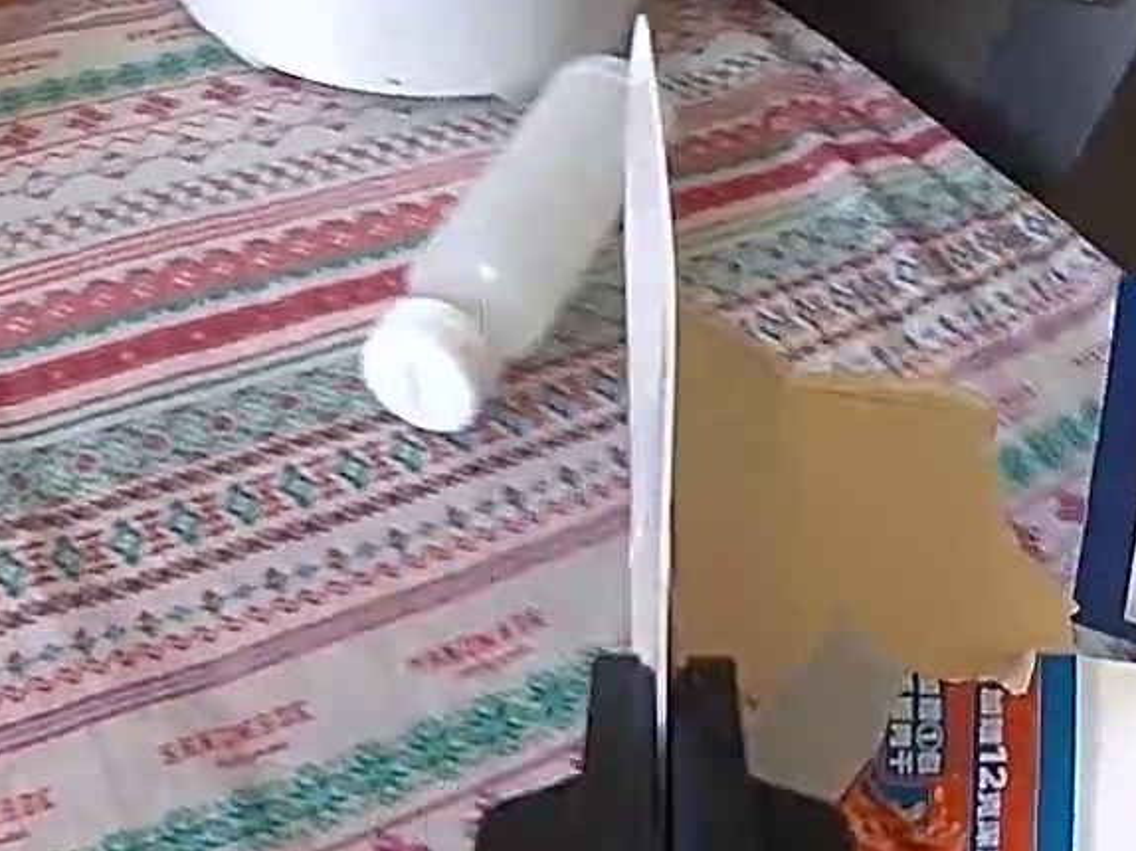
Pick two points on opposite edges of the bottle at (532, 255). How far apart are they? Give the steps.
Real span ≈ 4.8 cm
Endpoints: (459, 200), (577, 290)
Apparent span = √((577 - 459)² + (290 - 200)²) = 148 px
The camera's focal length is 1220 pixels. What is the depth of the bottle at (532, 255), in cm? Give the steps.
Distance = focal length · real span / apparent span = 1220 · 4.8 / 148 = 39.6 cm
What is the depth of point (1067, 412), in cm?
43.9
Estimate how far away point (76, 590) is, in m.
0.30
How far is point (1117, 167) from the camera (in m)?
0.64
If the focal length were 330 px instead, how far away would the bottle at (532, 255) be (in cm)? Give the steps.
Distance = focal length · real span / apparent span = 330 · 4.8 / 148 = 10.7 cm
